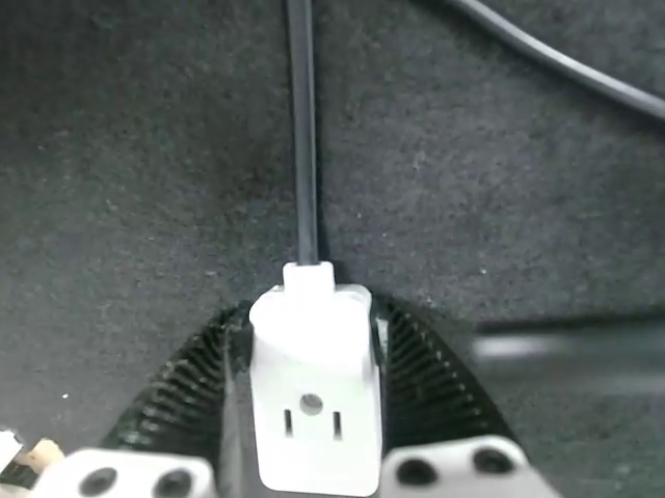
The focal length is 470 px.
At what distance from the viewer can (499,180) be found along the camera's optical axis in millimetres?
96

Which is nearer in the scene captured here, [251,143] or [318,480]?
[251,143]

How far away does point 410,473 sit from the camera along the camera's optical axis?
0.248 feet

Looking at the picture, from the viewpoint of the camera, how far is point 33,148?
4.53 inches

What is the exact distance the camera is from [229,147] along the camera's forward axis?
0.105 metres

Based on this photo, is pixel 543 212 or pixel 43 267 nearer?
pixel 543 212

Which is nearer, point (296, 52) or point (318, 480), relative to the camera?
point (296, 52)

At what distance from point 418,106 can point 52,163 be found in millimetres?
89

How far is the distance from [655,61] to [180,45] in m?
0.085

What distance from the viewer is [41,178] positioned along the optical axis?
0.120 m

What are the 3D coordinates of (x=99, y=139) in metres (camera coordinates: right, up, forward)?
(-0.053, 0.024, 0.110)

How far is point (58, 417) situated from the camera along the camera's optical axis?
0.593ft

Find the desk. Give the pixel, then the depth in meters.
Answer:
(124, 156), 0.111 meters

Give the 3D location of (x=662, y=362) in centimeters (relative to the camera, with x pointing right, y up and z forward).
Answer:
(7.9, -2.8, 11.0)

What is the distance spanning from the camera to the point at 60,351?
0.520 ft

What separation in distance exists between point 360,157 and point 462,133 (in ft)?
0.069

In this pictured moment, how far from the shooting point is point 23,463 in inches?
8.13

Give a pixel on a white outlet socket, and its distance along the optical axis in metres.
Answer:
[311,416], 0.121 metres
